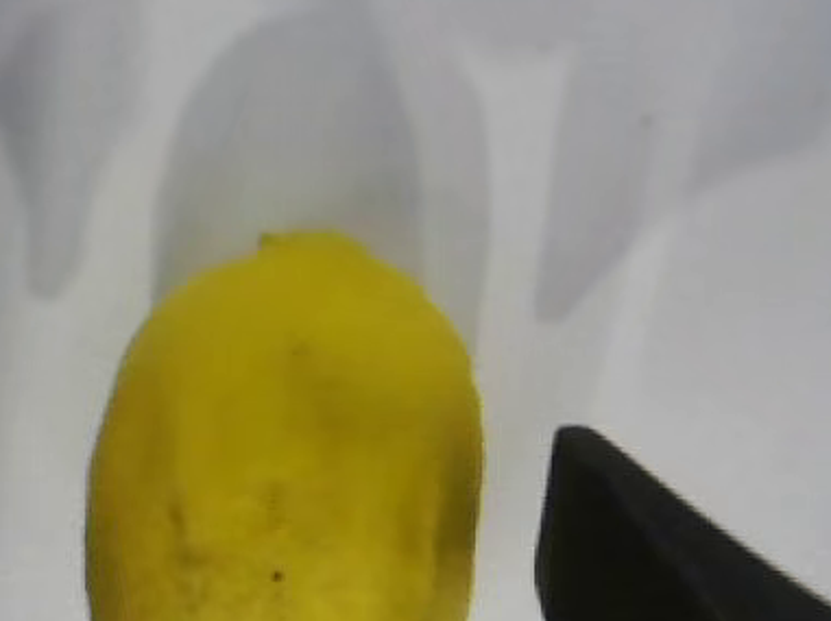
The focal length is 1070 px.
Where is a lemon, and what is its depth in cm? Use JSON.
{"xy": [284, 517], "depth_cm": 10.7}
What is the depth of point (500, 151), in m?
0.14
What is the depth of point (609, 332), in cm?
14.7
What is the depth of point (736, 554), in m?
0.09
